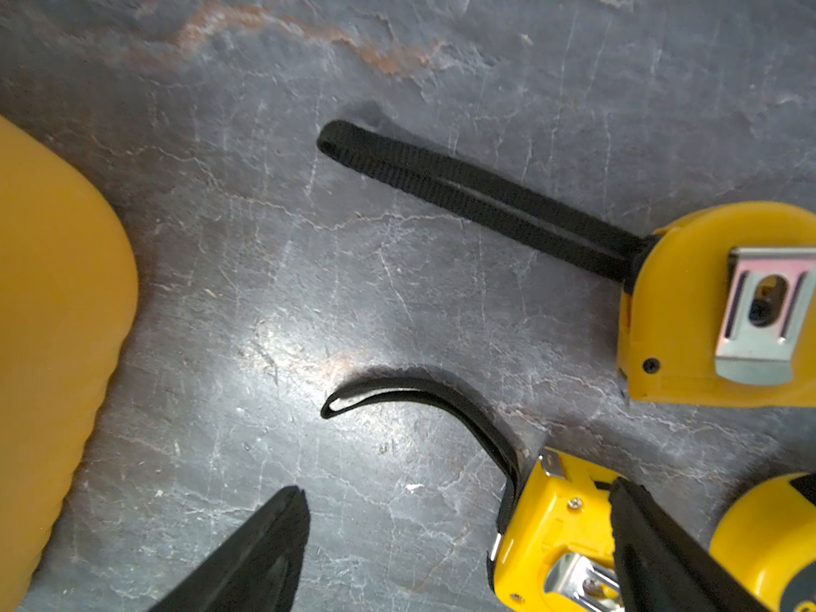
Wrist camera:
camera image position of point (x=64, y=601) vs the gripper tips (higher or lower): lower
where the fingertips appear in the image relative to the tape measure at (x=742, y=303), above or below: below
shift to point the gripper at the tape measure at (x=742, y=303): right by 7.5 cm, then up by 4.7 cm
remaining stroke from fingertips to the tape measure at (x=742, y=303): 2.4 cm
